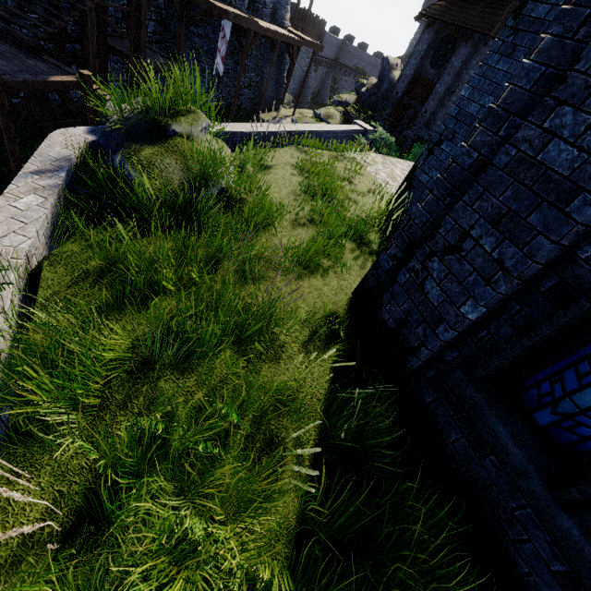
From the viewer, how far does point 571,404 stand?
2453 millimetres

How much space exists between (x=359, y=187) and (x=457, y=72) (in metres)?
17.1

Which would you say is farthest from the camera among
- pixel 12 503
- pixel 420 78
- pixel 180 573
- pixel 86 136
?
pixel 420 78

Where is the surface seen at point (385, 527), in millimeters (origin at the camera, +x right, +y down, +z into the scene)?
(794, 2048, 2605)

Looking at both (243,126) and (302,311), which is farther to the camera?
(243,126)

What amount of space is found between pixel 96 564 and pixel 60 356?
63.9 inches

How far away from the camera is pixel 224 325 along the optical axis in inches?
132

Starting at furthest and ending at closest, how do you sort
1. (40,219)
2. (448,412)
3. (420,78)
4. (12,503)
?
(420,78)
(40,219)
(448,412)
(12,503)

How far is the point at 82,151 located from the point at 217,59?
51.8 ft

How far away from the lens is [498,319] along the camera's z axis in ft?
9.31

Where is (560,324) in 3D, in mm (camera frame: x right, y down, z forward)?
(2095, 230, 2340)

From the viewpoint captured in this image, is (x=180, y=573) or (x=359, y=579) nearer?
(x=180, y=573)

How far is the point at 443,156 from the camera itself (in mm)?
6359

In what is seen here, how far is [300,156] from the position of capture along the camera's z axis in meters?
8.78

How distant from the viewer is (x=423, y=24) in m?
51.9

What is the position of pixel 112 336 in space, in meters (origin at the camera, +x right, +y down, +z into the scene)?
(-1.81, 0.41, 2.92)

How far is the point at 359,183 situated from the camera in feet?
29.1

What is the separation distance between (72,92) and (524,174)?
21.1m

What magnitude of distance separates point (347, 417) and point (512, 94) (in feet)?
11.2

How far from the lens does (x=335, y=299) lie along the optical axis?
452cm

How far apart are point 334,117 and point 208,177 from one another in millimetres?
21985

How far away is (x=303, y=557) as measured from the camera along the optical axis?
6.81ft
